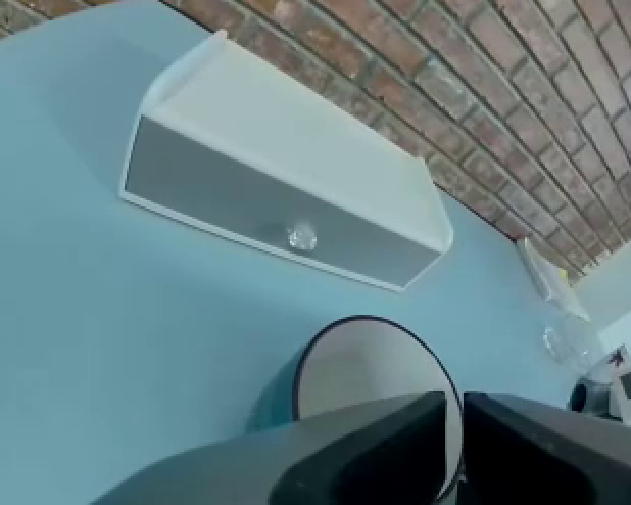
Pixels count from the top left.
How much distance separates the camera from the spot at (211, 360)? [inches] Estimated at 7.1in.
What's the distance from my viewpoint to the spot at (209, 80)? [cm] Around 20.2cm.
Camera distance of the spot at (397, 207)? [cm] Estimated at 24.1cm.
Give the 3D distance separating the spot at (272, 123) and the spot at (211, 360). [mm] Around 154mm, point to point.
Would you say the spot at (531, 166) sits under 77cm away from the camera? Yes
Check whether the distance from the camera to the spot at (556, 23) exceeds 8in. Yes
